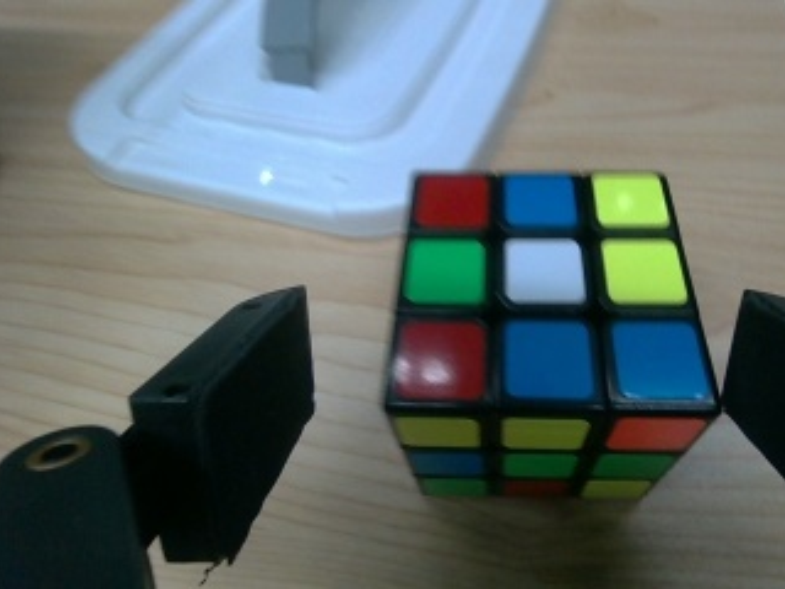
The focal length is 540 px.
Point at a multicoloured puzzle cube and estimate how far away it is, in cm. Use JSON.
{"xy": [548, 332], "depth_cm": 9.6}
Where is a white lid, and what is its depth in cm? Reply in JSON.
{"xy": [315, 111], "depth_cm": 20.7}
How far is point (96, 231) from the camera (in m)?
0.190
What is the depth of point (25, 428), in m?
0.149
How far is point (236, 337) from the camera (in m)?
0.074
